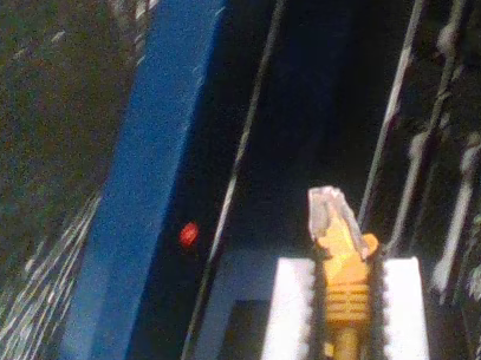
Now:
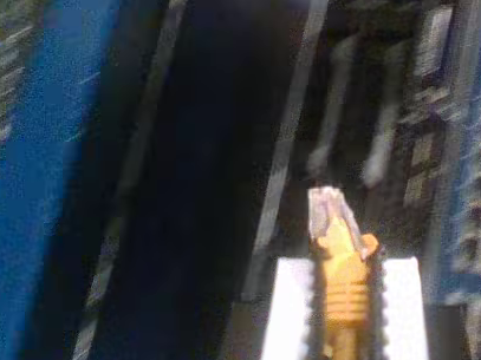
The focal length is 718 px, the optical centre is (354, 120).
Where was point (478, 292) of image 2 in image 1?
out of view
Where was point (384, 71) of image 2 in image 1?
out of view
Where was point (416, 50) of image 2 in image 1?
out of view
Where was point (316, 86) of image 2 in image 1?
out of view
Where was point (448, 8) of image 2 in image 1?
out of view
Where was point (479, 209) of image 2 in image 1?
out of view
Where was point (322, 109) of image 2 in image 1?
out of view
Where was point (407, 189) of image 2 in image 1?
out of view
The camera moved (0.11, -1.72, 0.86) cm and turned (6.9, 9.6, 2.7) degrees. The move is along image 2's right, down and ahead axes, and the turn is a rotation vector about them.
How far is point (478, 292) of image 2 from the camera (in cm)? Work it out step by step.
Same point in image 1: out of view, so can't triangulate
Estimated depth: about 32.3 cm
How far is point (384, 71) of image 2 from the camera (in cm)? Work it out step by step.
Same point in image 1: out of view, so can't triangulate
Estimated depth: about 34.0 cm
